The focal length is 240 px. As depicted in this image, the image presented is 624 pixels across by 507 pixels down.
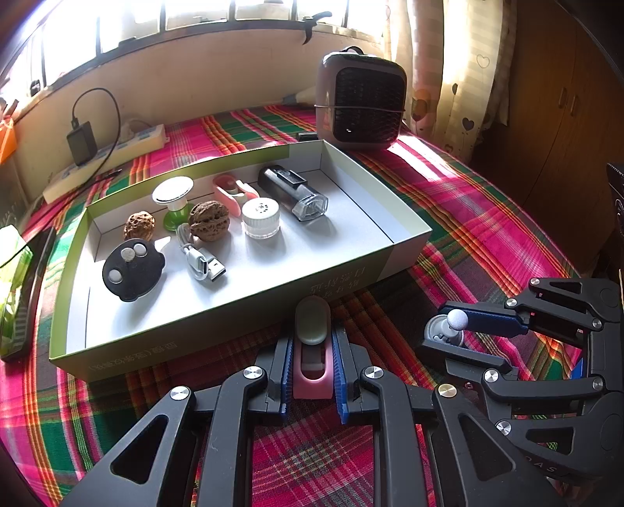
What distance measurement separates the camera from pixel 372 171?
0.842 ft

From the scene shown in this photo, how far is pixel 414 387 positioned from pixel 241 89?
21.85 inches

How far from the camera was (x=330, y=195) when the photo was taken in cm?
21.1

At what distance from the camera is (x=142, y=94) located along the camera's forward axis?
0.934ft

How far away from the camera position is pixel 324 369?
0.099 m

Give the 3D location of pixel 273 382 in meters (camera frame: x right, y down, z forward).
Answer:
(-0.013, 0.040, 0.074)

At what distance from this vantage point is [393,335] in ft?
0.429

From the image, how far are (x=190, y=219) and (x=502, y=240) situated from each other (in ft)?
0.977

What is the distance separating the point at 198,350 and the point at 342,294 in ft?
0.288

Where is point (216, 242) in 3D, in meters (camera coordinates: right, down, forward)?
(-0.069, -0.017, 0.165)

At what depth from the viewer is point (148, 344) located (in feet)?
0.292

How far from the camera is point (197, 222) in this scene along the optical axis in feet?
0.484

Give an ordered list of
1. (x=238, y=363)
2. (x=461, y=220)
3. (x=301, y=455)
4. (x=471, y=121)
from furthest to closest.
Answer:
(x=471, y=121) > (x=461, y=220) > (x=238, y=363) > (x=301, y=455)

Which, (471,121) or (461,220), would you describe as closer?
(461,220)

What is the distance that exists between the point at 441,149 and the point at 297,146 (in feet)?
1.003

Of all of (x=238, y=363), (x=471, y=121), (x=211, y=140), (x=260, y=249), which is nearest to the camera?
(x=238, y=363)

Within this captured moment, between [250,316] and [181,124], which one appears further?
[181,124]

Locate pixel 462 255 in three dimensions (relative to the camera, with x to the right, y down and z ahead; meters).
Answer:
(0.131, -0.008, 0.179)

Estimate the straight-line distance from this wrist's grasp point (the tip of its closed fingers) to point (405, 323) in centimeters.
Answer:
5.8

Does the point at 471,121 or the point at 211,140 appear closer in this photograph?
the point at 211,140

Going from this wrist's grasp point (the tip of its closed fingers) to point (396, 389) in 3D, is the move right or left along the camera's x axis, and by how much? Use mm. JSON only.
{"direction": "right", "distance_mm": 28}

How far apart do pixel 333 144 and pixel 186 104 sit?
1.118 ft

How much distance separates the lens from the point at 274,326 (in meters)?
0.129

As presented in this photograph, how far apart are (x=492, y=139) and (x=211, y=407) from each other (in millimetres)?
1082

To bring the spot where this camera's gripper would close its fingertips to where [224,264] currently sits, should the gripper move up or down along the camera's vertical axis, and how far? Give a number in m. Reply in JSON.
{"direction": "up", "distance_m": 0.035}

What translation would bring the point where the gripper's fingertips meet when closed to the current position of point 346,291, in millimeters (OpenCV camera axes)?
(20, -19, 8)

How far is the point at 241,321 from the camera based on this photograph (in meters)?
0.110
